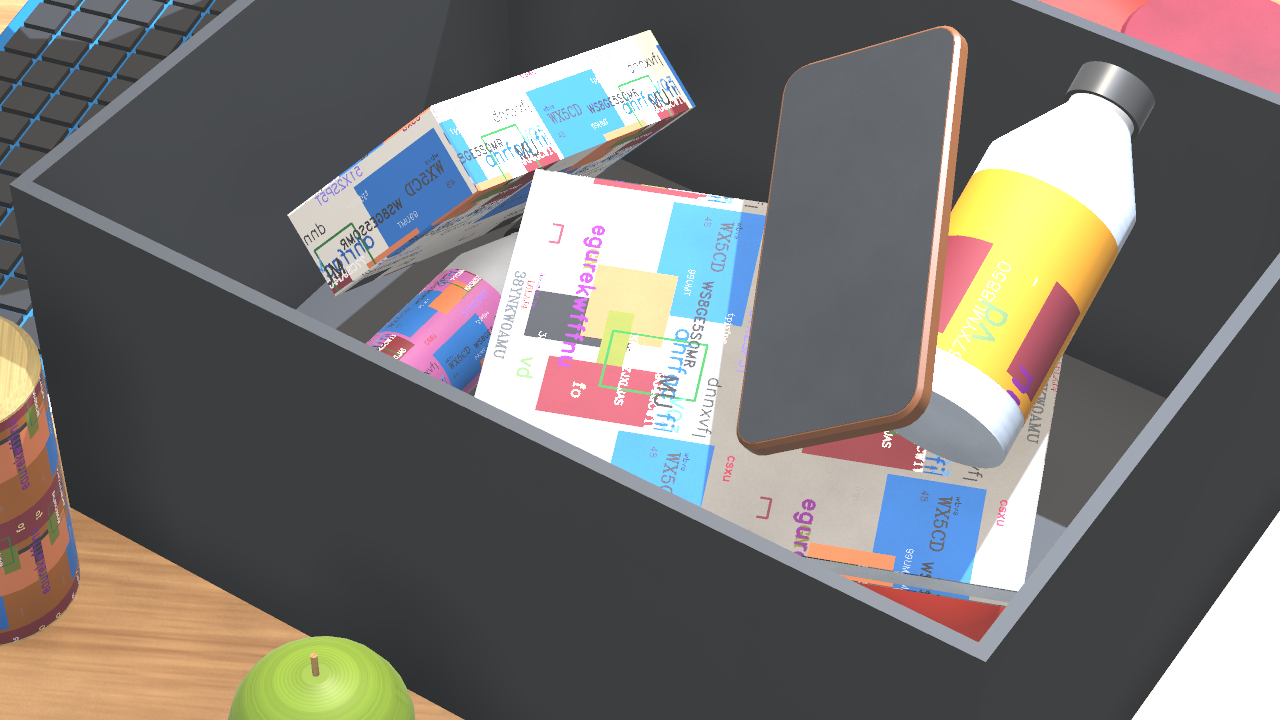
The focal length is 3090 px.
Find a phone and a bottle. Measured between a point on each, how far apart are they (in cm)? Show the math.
Phone: pixel (854, 245), depth ≈ 109.2 cm
Bottle: pixel (1029, 262), depth ≈ 107.3 cm
Gap across the image ≈ 6.0 cm
Depth gap = 109.2 - 107.3 = 1.9 cm
Total distance = √(gap across the image² + depth gap²) = √(6.0² + 1.9²) = 6.3 cm
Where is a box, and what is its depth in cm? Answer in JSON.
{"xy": [487, 159], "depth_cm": 116.8}
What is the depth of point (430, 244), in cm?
122.2
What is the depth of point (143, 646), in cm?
117.9
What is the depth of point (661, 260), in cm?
115.7
